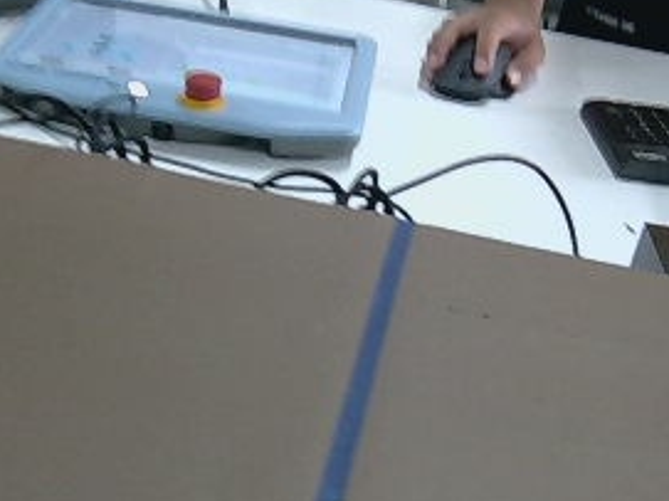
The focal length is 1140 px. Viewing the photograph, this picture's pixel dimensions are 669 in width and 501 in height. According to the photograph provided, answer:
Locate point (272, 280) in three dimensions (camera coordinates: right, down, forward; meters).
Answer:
(-0.029, 0.014, 0.541)

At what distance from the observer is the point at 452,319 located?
0.54 m

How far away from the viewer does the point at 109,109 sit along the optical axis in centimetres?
85.7

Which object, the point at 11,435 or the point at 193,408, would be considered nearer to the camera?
the point at 11,435

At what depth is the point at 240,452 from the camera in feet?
1.42

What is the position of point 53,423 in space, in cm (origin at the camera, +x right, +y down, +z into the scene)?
(-10.6, 6.5, 43.1)

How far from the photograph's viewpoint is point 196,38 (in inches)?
39.11

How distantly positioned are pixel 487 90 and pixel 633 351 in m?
0.54

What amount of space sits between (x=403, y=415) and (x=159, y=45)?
58.0 cm

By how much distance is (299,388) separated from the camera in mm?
472

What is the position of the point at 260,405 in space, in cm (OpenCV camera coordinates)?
(-3.0, 6.3, 45.9)

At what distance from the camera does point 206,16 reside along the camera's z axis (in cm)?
103.0

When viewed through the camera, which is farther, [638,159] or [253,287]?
[638,159]

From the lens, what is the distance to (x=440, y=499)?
427 mm

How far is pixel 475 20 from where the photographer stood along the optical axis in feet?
3.54

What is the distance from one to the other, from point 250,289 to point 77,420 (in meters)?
0.12

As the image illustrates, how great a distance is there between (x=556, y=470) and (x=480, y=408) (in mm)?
43

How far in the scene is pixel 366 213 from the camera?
1.997 feet

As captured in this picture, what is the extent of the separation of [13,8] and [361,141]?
0.36 metres

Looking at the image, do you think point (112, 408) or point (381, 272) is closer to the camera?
point (112, 408)

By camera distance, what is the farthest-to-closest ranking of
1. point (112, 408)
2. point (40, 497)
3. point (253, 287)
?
1. point (253, 287)
2. point (112, 408)
3. point (40, 497)

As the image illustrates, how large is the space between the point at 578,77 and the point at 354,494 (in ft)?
2.61

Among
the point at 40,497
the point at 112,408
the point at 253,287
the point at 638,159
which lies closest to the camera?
the point at 40,497
